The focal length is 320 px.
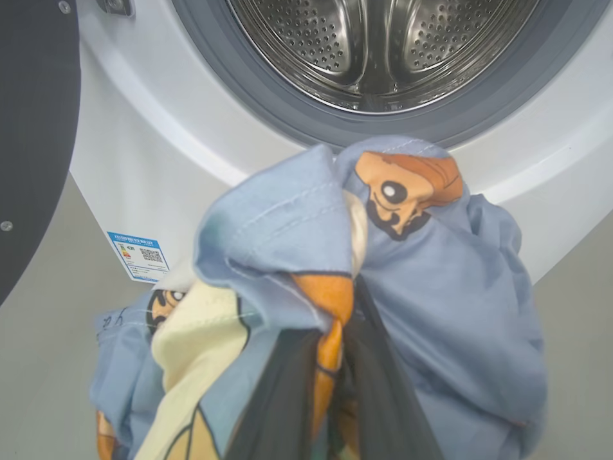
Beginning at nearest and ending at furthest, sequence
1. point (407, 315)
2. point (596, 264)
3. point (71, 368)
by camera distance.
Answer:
point (407, 315) < point (71, 368) < point (596, 264)

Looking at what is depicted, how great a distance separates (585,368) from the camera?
47.8 centimetres

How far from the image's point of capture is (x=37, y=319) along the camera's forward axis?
465 mm

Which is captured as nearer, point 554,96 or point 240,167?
point 554,96

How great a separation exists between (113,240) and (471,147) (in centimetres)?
43.7

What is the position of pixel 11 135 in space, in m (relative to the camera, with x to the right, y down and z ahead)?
(-0.169, -0.054, 0.193)

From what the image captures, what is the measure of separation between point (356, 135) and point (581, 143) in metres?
0.205

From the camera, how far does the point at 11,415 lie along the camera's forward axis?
38.7cm

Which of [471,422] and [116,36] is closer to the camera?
[471,422]

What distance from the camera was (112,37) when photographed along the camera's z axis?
257 mm

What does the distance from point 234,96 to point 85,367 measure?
393 mm

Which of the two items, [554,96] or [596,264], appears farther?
[596,264]

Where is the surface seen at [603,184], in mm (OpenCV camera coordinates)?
(289, -44, 276)

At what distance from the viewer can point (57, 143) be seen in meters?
0.229

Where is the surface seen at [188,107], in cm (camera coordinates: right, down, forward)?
(-10.6, -11.1, 29.6)

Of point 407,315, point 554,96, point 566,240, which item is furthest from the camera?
point 566,240

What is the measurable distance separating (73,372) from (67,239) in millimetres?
232

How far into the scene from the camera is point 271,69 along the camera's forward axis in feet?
0.928

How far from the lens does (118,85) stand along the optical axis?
275 millimetres

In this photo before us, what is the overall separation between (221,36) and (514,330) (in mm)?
275

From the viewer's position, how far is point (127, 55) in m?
0.268

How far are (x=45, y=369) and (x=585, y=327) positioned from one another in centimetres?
84.7

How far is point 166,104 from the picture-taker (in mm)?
295
